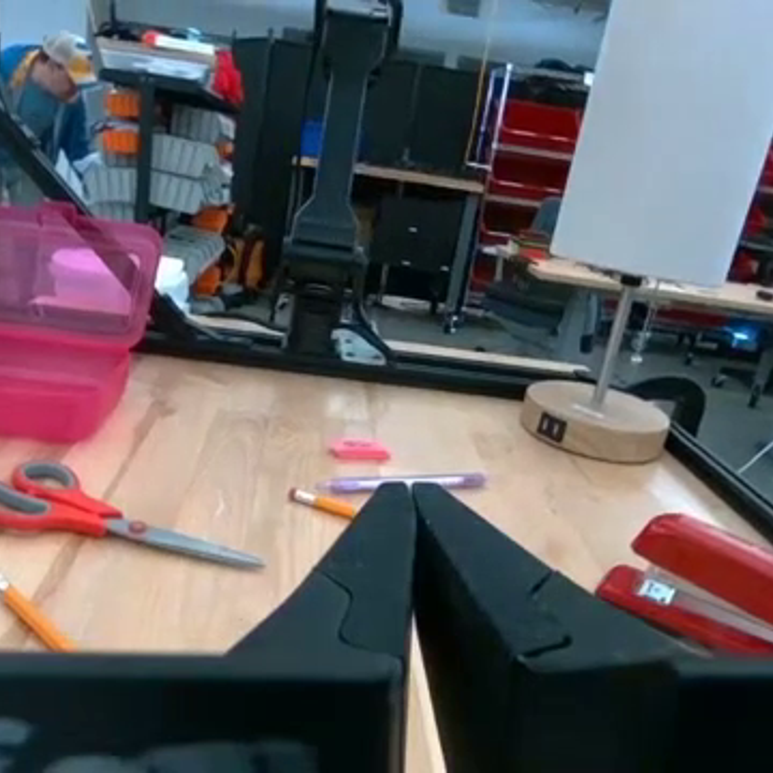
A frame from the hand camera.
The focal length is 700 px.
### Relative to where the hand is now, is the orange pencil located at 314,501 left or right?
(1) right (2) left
(2) left

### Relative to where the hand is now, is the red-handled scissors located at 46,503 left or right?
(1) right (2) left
(2) left

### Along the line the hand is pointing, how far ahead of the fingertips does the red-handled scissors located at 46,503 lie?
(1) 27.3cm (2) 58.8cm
(1) 27.3cm

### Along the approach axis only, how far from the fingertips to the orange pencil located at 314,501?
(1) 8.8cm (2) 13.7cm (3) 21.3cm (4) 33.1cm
(4) 33.1cm

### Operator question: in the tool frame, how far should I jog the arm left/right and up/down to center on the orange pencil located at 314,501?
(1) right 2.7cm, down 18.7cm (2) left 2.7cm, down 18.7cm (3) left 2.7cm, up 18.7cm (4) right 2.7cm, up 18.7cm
(2) left 2.7cm, down 18.7cm

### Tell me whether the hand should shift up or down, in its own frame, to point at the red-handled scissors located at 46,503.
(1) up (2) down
(2) down

